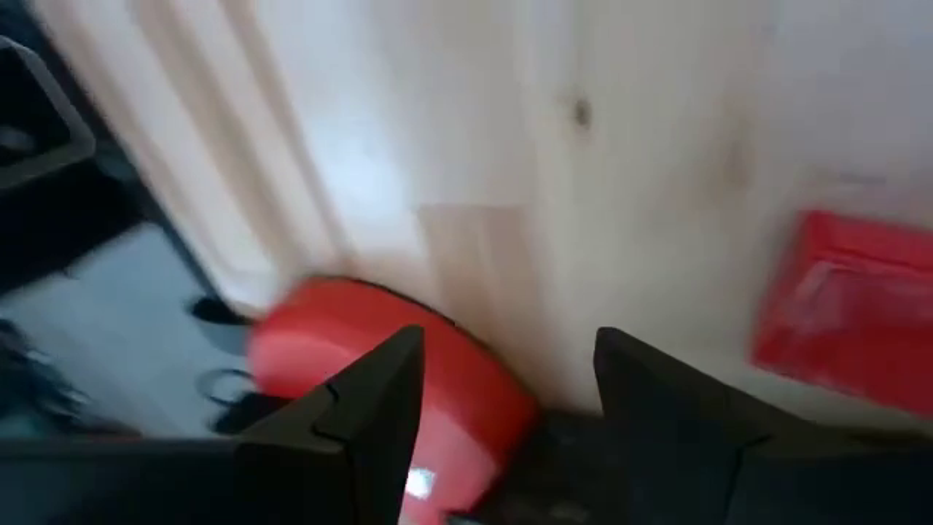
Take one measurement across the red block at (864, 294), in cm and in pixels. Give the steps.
Real size: about 3.7 cm
Opposite edges: (838, 390), (884, 224)
Size in the image = sqrt((884 - 838)^2 + (390 - 224)^2) = 172 px
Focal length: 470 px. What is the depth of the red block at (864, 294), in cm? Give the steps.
Depth = focal length * real size / size in the image = 470 * 3.7 / 172 = 10.1 cm
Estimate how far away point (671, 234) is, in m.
0.117
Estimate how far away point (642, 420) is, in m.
0.082
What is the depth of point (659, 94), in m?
0.099
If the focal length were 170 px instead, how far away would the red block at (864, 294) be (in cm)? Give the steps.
Depth = focal length * real size / size in the image = 170 * 3.7 / 172 = 3.7 cm
